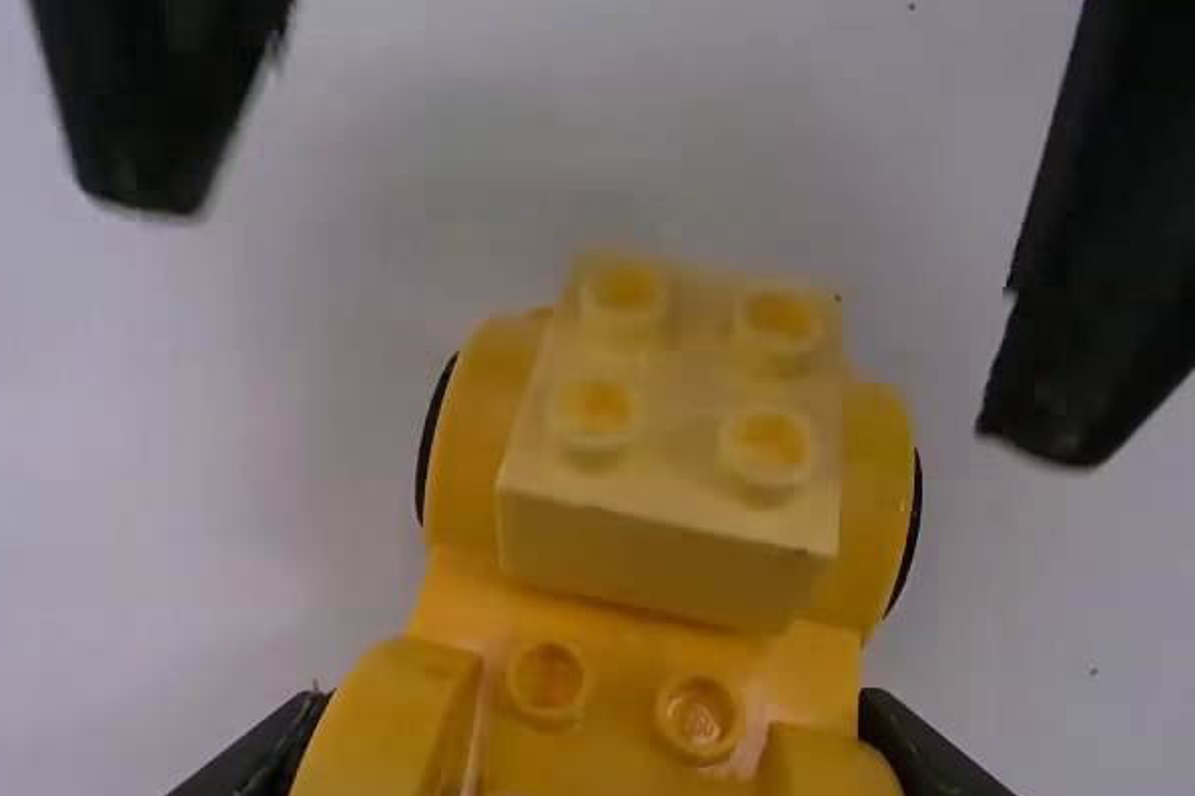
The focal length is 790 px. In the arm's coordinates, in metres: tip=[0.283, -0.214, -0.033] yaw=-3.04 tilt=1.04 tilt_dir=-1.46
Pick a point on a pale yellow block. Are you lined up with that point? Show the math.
Pale yellow block: pixel (674, 448)
Going straight down, the gripper lands at: (574, 738)
Error right in the picture ≈ 0.010 m
Error up in the picture ≈ 0.018 m
Picture right, in the arm's axes = (cos(yaw), sin(yaw)) = (cos(-3.04), sin(-3.04)) = (-0.995, -0.101)
Picture up, in the arm's axes = (-sin(yaw), cos(yaw)) = (0.101, -0.995)
Move = error right · picture right + error up · picture up = 0.010 · (-0.995, -0.101) + 0.018 · (0.101, -0.995) = (-0.008, -0.019) m
Target = tip + move = (0.283, -0.214) + (-0.008, -0.019) = (0.275, -0.233) m
Length of the move = √((-0.008)² + (-0.019)²) = 0.021 m
Lined up (within 0.02 m)? 0.021 ≥ 0.02, so no
